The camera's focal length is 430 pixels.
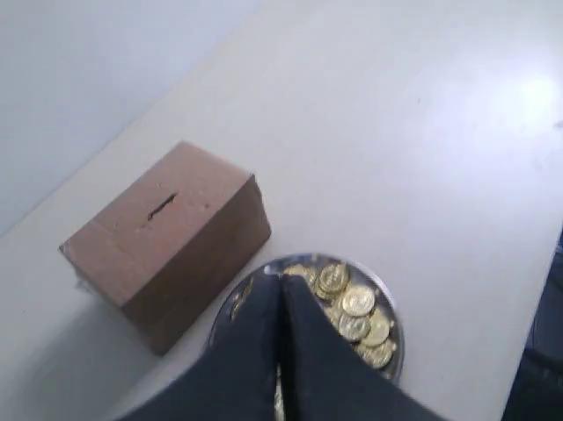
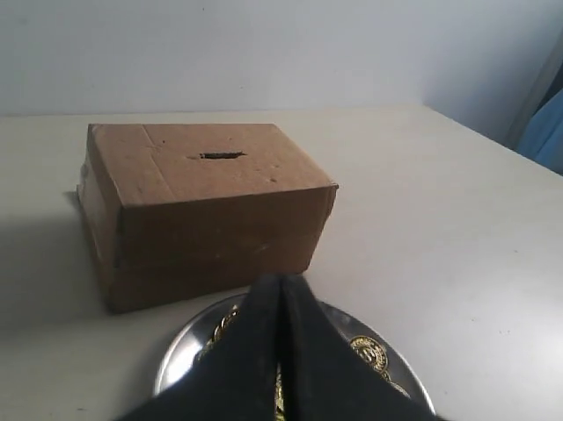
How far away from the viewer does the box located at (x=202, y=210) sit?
~32.8 centimeters

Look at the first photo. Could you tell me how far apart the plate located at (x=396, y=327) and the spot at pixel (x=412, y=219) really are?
~14.5 centimeters

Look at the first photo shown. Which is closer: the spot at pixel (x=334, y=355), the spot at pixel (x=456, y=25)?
The spot at pixel (x=334, y=355)

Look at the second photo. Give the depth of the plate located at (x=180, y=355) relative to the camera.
~31.4 centimeters

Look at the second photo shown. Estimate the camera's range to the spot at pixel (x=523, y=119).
~139.9 centimeters

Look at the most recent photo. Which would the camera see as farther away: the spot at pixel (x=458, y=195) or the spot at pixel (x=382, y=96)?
The spot at pixel (x=382, y=96)

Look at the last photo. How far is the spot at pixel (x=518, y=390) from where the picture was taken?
~37.1 centimeters

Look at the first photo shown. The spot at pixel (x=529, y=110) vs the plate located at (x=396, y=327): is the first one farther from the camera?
Yes

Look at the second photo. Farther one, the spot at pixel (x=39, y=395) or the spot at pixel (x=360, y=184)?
The spot at pixel (x=360, y=184)

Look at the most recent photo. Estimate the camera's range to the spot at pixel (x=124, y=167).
~33.4 centimeters

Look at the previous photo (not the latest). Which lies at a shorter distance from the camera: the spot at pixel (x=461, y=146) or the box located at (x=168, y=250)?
The box located at (x=168, y=250)

